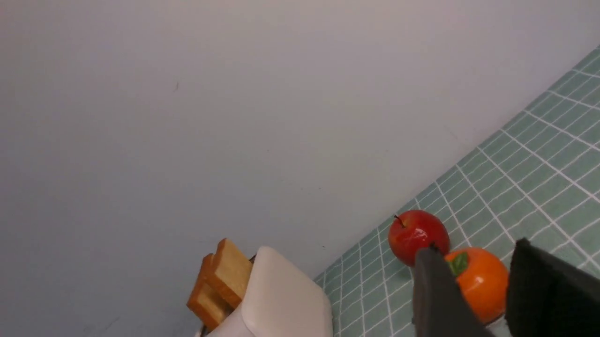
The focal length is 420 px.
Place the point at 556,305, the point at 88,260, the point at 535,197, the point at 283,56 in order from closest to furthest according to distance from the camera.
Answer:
the point at 556,305, the point at 535,197, the point at 283,56, the point at 88,260

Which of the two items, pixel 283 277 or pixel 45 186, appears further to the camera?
pixel 45 186

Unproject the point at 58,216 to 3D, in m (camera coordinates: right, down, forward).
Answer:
(-0.469, 0.076, 0.802)

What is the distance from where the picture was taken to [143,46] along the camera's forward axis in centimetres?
67.9

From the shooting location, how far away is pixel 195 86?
70.7 centimetres

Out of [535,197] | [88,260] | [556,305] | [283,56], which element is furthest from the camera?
[88,260]

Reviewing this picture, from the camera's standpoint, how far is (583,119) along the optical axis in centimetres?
58.3

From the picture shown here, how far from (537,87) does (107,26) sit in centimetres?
70.7

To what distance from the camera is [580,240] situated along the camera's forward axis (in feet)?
1.413

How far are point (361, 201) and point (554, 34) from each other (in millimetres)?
421

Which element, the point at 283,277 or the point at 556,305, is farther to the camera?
the point at 283,277

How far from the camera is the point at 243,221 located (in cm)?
81.1

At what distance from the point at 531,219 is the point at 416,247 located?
14.2 centimetres

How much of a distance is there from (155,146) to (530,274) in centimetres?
73.3

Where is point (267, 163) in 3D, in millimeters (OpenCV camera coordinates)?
(-74, -23, 765)

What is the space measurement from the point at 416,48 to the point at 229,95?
0.316m

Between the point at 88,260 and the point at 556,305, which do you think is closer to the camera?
the point at 556,305

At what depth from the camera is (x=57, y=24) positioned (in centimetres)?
66.6

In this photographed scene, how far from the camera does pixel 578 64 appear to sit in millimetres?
709

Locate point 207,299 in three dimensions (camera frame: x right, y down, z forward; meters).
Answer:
(-0.129, 0.158, 0.543)

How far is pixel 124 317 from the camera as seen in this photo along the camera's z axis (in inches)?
35.80

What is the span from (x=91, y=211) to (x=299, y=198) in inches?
15.44

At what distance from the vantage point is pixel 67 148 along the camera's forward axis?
0.750 metres
